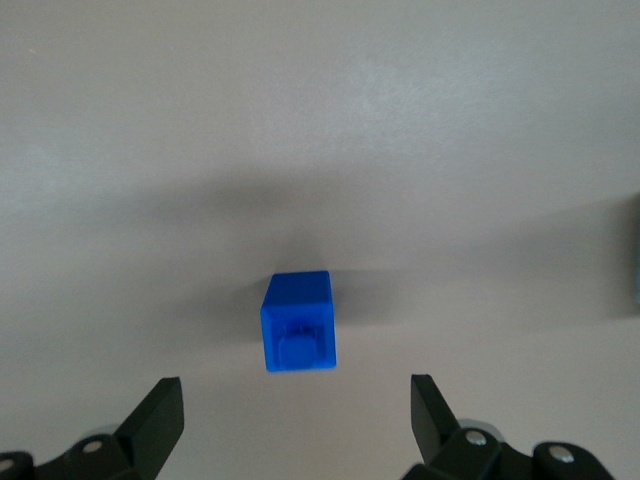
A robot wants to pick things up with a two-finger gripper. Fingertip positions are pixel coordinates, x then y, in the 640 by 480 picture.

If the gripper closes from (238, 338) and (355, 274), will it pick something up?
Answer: Yes

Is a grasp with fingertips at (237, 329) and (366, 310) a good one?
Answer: Yes

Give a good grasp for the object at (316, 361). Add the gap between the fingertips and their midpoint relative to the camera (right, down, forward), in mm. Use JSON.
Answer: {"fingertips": [[251, 323], [352, 317]], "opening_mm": 65, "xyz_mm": [-15, 52, 249]}

